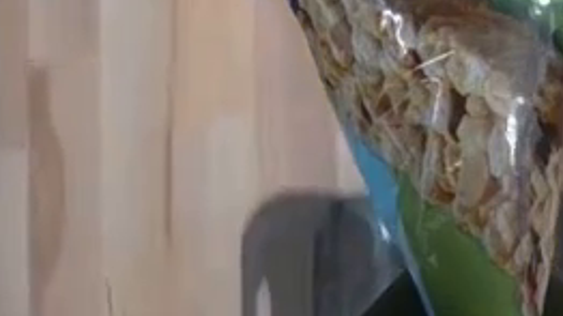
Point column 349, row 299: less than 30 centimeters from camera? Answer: No
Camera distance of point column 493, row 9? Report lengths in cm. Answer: 7 centimeters
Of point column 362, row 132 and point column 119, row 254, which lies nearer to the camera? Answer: Point column 362, row 132
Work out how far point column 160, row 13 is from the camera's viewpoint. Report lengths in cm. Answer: 41 centimeters
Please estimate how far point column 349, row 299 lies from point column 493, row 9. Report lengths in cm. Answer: 31 centimeters
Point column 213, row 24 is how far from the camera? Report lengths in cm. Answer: 40 centimeters
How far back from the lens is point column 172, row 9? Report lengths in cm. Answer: 40 centimeters
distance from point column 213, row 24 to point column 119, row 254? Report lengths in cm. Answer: 14 centimeters
